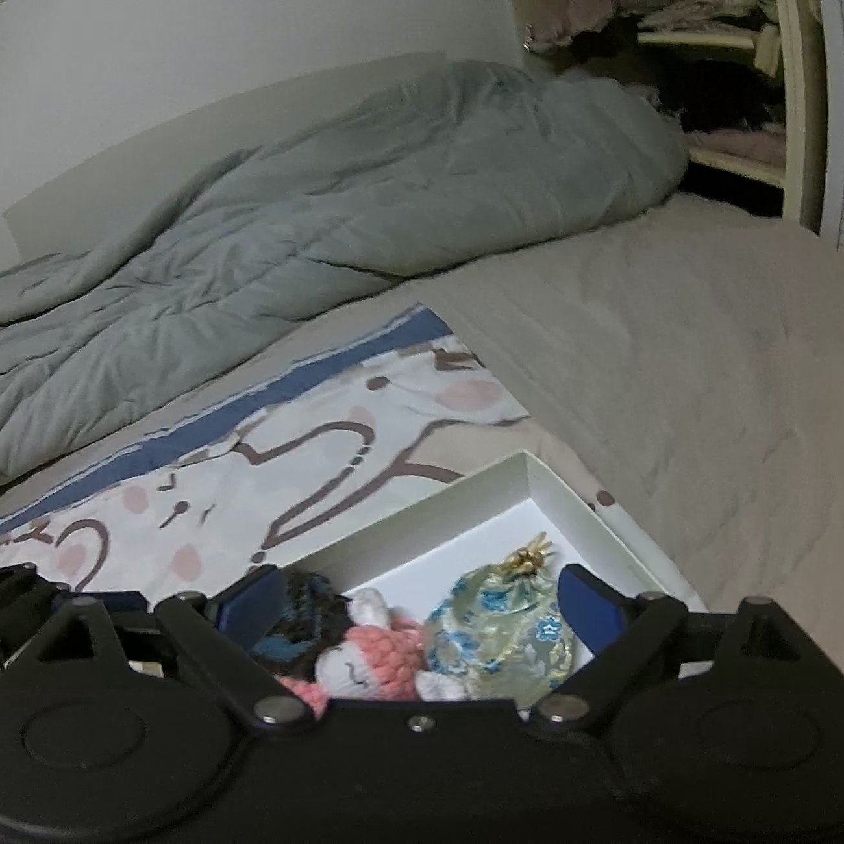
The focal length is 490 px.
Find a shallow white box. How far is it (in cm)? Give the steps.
Location: (413, 555)
Edges: (309, 555), (601, 520)
Apparent size = sqrt((601 - 309)^2 + (555 - 520)^2) = 294 px
True size ≈ 18.9 cm
Distance from the camera = focal length * true size / apparent size = 490 * 18.9 / 294 = 31.5 cm
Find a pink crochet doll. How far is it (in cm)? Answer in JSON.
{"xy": [376, 663], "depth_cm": 24.1}
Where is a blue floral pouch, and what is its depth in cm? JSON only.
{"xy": [499, 634], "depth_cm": 25.5}
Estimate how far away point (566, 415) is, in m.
0.439
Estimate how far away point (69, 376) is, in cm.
58.4
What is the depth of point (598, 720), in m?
0.052
